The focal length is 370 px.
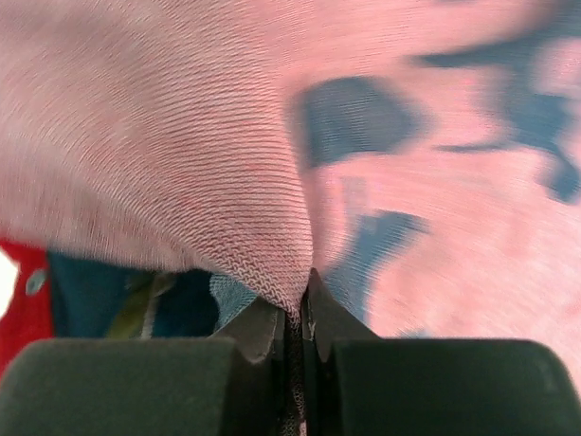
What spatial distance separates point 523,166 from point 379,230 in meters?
0.097

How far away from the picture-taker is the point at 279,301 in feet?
0.331

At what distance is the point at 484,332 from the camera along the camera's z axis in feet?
0.769

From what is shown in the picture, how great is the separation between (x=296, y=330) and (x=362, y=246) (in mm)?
118

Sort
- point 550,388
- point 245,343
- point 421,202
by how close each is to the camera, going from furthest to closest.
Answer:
1. point 421,202
2. point 245,343
3. point 550,388

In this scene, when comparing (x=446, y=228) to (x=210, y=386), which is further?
(x=446, y=228)

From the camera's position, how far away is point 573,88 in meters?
0.206

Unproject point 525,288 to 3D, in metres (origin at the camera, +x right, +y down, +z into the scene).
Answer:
(0.154, 0.046, 0.238)

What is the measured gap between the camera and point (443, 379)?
31 millimetres

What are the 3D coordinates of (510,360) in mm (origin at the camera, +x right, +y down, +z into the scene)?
(19, 13, 32)

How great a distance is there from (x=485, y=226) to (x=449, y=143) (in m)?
0.055

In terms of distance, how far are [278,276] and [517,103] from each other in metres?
0.187

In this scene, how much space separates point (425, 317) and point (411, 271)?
28mm

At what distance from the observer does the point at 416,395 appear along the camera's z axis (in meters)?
0.030

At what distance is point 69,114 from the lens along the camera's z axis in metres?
0.128

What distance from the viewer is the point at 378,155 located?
0.202 metres

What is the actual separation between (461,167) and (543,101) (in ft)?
0.199

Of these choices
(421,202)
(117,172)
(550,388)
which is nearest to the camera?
(550,388)

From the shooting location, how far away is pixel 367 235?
0.677ft

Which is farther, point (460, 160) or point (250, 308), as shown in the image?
point (460, 160)

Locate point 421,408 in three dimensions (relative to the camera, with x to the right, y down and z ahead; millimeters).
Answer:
(11, 15, 30)

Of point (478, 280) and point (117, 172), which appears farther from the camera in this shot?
point (478, 280)

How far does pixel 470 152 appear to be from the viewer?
210mm
